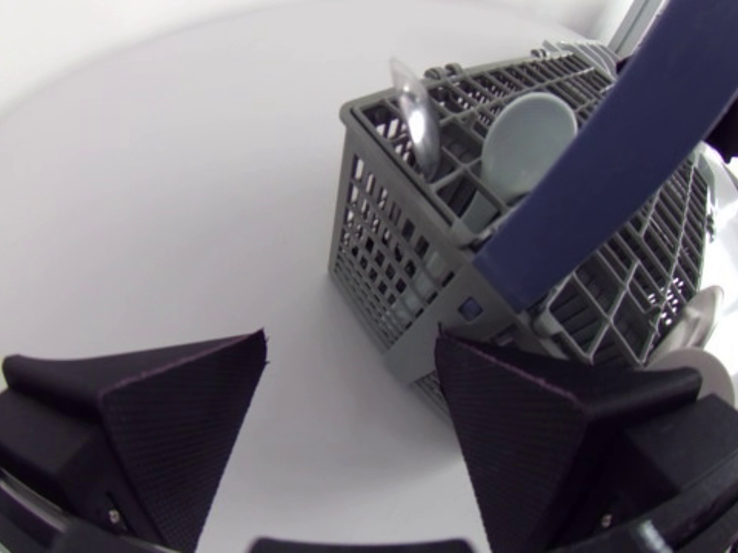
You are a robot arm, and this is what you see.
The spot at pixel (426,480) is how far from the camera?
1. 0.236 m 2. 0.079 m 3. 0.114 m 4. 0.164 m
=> 4
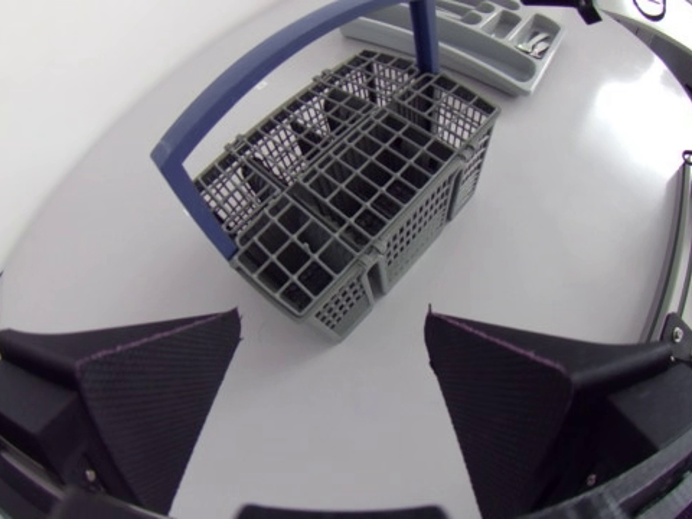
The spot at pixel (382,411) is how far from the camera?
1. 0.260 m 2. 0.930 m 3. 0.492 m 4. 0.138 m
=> 1
